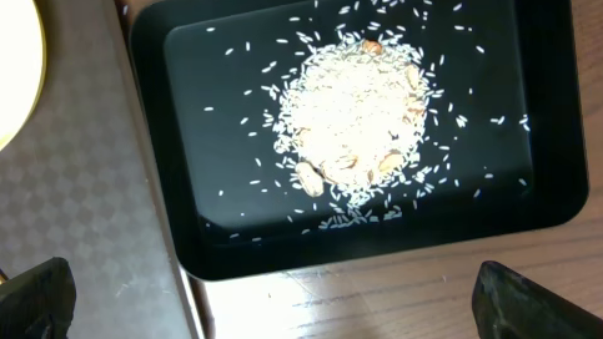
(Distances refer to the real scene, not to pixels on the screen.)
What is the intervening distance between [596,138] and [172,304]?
339mm

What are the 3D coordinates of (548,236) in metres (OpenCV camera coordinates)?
(0.185, 0.050, 0.321)

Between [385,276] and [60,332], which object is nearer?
[60,332]

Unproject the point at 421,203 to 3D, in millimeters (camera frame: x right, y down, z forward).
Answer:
(88, 25, 309)

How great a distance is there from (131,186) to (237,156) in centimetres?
8.3

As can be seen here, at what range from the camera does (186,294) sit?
12.25 inches

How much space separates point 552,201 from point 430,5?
16.1cm

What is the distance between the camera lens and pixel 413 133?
298 millimetres

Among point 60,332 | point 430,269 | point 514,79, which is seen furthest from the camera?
point 430,269

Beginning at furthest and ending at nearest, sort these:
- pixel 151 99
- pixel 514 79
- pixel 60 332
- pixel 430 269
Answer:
pixel 430 269 > pixel 514 79 > pixel 151 99 > pixel 60 332

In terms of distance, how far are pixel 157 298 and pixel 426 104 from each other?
25.0 centimetres

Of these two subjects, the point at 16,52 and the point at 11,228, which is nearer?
the point at 16,52

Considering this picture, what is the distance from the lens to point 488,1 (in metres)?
0.28

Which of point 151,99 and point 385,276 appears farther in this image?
point 385,276

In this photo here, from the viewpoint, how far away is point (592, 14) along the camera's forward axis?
29.4 cm

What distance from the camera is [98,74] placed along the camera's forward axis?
0.922 ft

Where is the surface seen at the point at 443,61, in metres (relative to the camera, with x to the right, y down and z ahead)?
(0.100, -0.077, 0.291)

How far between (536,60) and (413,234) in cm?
14.6

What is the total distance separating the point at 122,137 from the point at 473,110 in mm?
256

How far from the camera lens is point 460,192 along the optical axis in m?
0.31

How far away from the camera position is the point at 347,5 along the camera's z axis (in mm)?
281

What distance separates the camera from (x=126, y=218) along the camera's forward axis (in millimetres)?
300

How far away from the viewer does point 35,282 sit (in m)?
0.08
